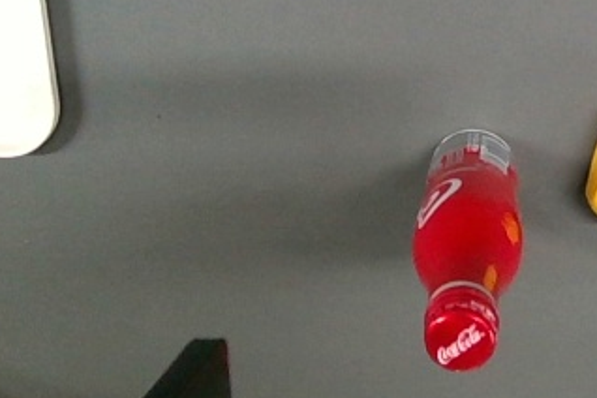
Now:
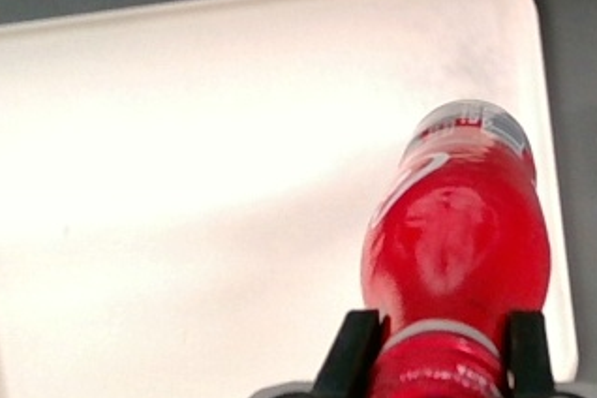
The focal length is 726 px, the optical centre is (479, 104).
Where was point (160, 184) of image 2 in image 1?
out of view
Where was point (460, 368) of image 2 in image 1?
out of view
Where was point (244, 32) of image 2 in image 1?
out of view
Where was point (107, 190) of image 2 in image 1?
out of view
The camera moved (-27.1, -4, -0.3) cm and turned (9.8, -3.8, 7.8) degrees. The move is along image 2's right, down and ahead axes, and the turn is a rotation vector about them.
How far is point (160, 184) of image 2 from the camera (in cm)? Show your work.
Match in image 1: out of view, so can't triangulate
Depth ≈ 43.0 cm
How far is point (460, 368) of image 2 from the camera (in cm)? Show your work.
Match in image 1: out of view, so can't triangulate
Depth ≈ 12.4 cm
